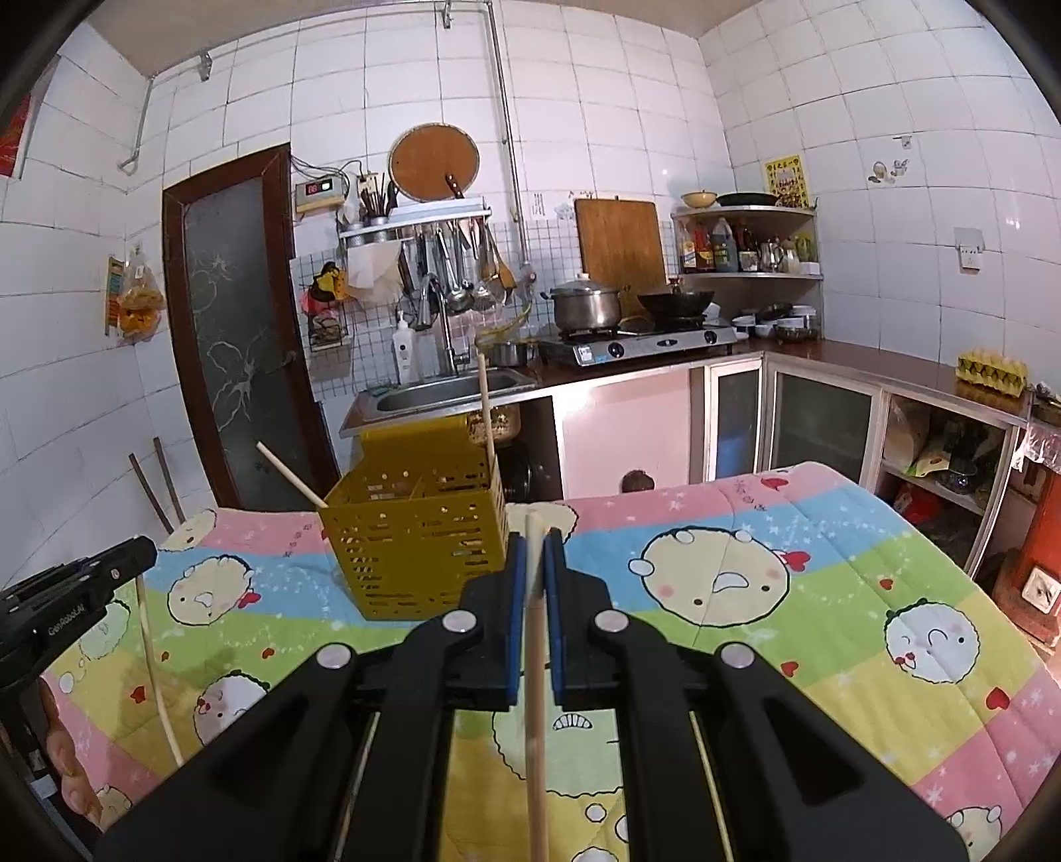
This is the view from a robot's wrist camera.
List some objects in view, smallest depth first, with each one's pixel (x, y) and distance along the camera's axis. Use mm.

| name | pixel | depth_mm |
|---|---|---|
| yellow plastic basket | [420, 516] | 308 |
| gas stove | [588, 349] | 1267 |
| metal sink | [440, 394] | 1309 |
| round wooden board | [420, 162] | 1340 |
| silver cooking pot | [581, 304] | 1348 |
| black wok | [678, 304] | 1428 |
| metal ladle | [459, 300] | 1476 |
| metal ladle | [490, 289] | 1528 |
| silver cooking pot | [504, 354] | 1577 |
| yellow bowl | [702, 199] | 1591 |
| wooden cutting board | [621, 246] | 1701 |

